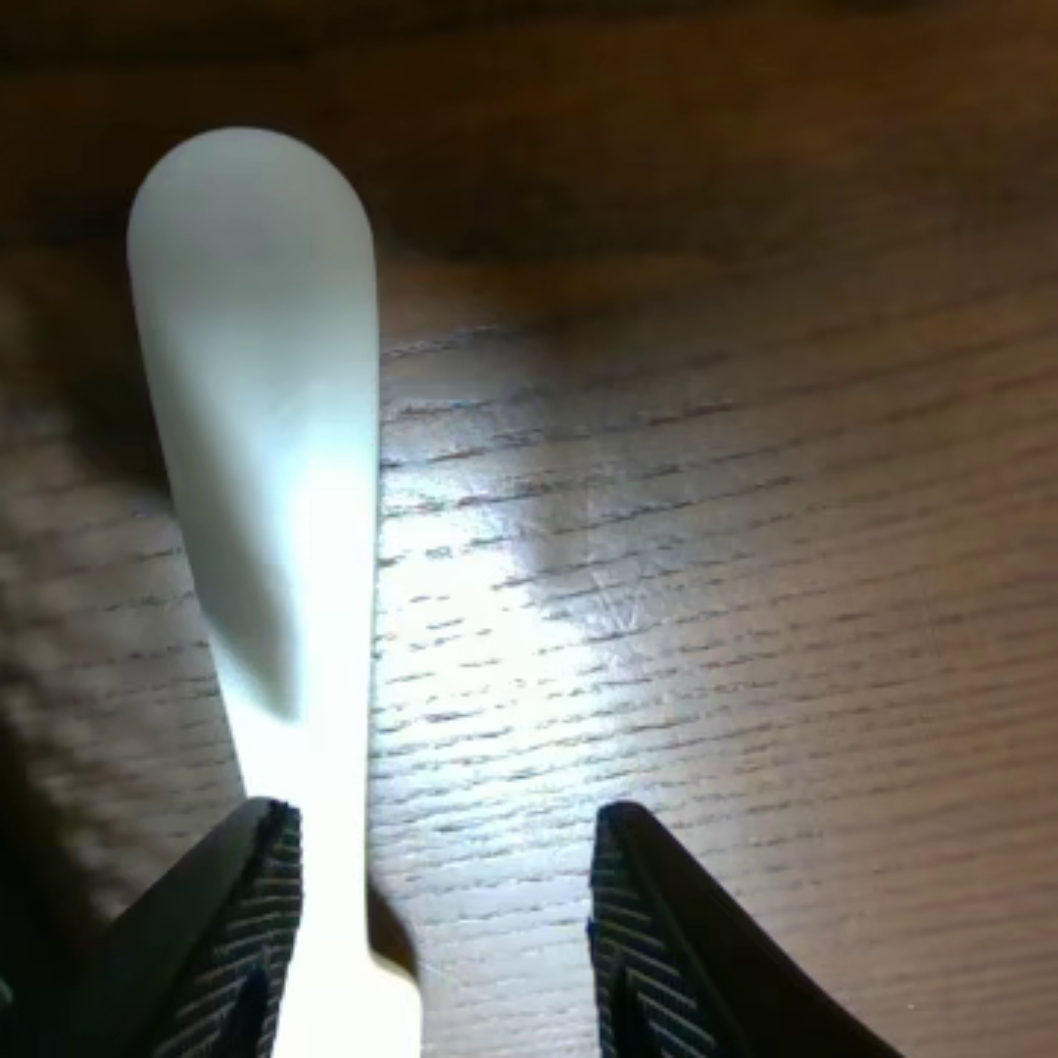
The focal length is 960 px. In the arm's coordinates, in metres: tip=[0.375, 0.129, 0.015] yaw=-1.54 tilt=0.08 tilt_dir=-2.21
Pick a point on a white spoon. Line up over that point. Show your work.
White spoon: at (251, 233)
Going straight down, the gripper lands at: (427, 702)
Error right in the image ~ -0.017 m
Error up in the image ~ 0.058 m
Image right, in the arm's axes = (cos(yaw), sin(yaw)) = (cos(-1.54), sin(-1.54)) = (0.031, -1.000)
Image up, in the arm's axes = (-sin(yaw), cos(yaw)) = (1.000, 0.031)
Move = error right * image right + error up * image up = -0.017 * (0.031, -1.000) + 0.058 * (1.000, 0.031) = (0.057, 0.019) m
New position = tip + move = (0.375, 0.129) + (0.057, 0.019) = (0.432, 0.148) m
Length of the move = sqrt(0.057**2 + 0.019**2) = 0.060 m
Lined up before the move (within 0.02 m)? 0.060 >= 0.02, so no
